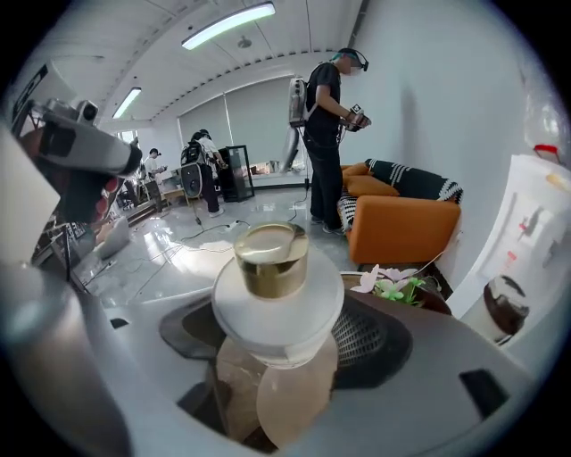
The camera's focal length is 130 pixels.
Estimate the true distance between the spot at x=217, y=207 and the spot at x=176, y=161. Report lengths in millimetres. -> 3015 mm
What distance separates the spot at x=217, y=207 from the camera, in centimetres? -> 204.1 cm
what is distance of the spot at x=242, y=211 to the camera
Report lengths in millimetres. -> 2128 mm
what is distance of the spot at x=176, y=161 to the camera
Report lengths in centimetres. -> 323.6 cm
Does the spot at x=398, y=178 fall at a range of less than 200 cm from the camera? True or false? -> true
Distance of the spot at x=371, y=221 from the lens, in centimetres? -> 58.9 cm
